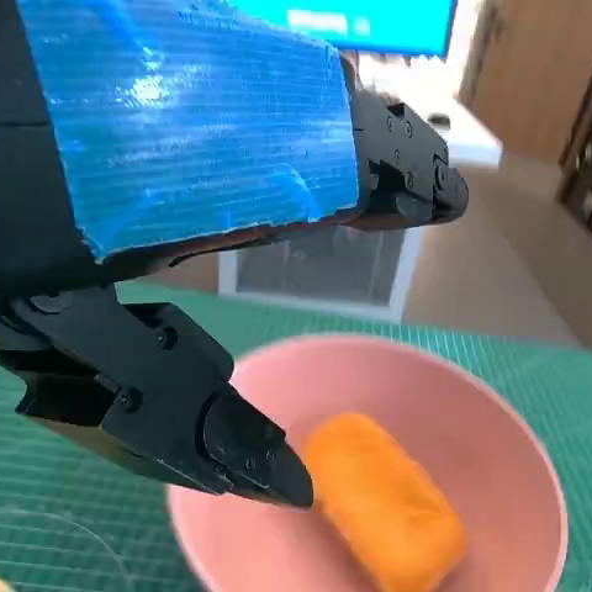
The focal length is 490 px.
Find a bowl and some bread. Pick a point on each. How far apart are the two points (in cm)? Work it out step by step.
Bowl: pixel (508, 431), depth ≈ 28.5 cm
Bread: pixel (386, 500), depth ≈ 27.3 cm
Gap in the image plane ≈ 8.1 cm
Depth gap = 28.5 − 27.3 = 1.2 cm
Total distance = √(gap in the image plane² + depth gap²) = √(8.1² + 1.2²) = 8.2 cm
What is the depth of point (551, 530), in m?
0.233
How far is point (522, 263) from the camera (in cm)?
222.8
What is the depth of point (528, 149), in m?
3.175
